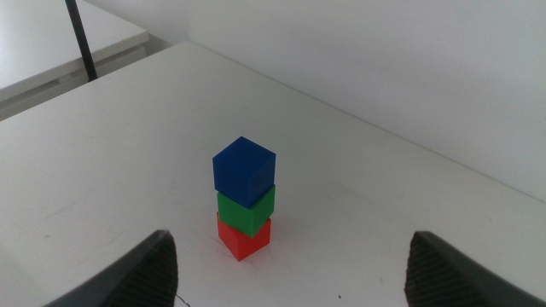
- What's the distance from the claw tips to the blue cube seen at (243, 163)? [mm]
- 296 mm in a straight line.
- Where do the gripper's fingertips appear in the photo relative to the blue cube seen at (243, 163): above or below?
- The gripper's fingertips appear below the blue cube seen at (243, 163) in the photo.
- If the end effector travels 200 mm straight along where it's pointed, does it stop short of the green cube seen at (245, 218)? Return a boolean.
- true
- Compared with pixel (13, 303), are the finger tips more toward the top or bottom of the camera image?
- The finger tips are closer to the top edge than pixel (13, 303).
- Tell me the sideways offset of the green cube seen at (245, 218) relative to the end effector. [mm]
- Estimate: 40 mm to the left.
